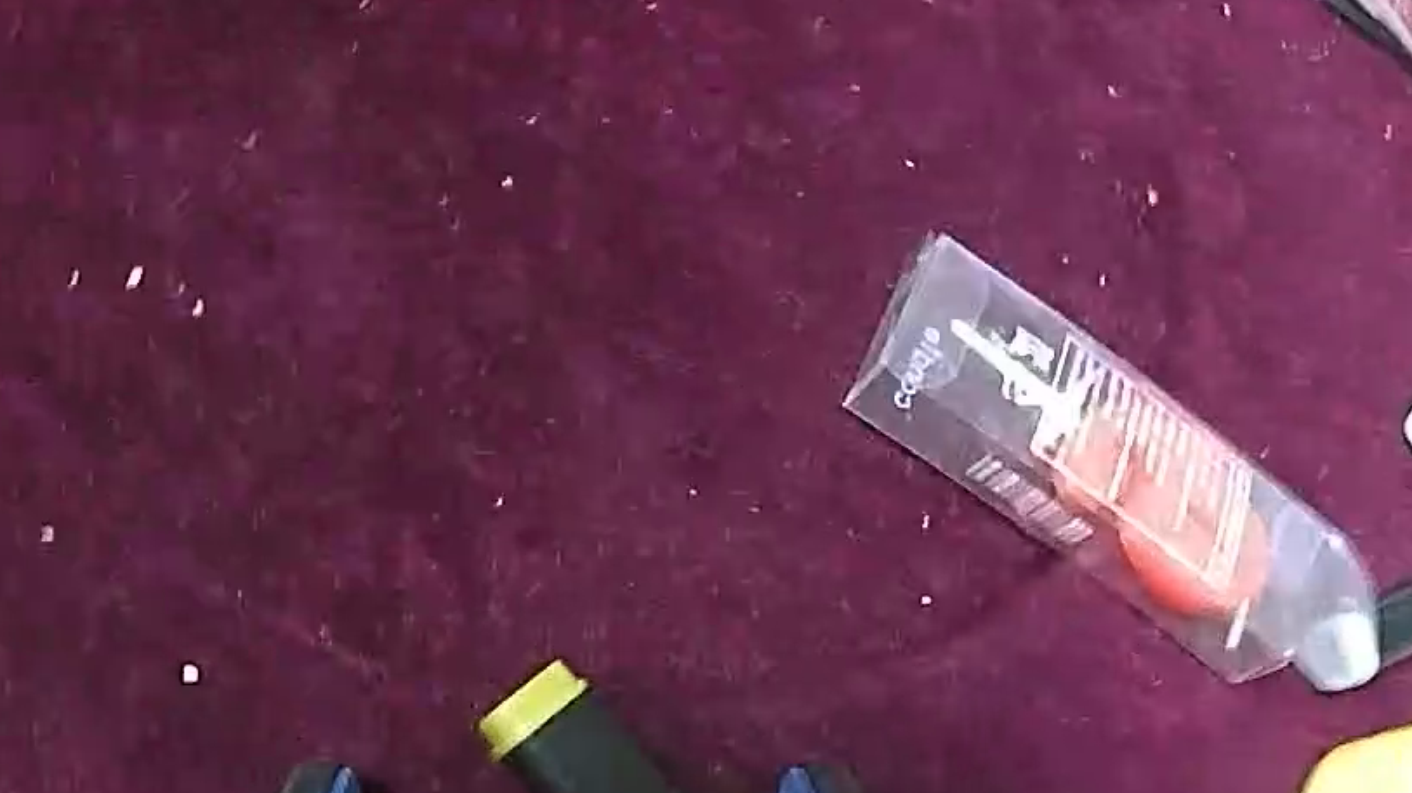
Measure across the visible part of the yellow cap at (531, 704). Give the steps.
True span ≈ 1.3 cm
Opposite edges: (486, 742), (572, 672)
Span in pixels = √((572 − 486)² + (742 − 672)²) = 111 px
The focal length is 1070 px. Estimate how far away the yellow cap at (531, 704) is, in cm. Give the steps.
Distance = focal length × true span ÷ span in pixels = 1070 × 1.3 ÷ 111 = 12.5 cm
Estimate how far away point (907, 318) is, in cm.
14.3
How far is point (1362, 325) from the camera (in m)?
0.188
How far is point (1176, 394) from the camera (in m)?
0.168
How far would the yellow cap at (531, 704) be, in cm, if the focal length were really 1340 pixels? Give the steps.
Distance = focal length × true span ÷ span in pixels = 1340 × 1.3 ÷ 111 = 15.7 cm
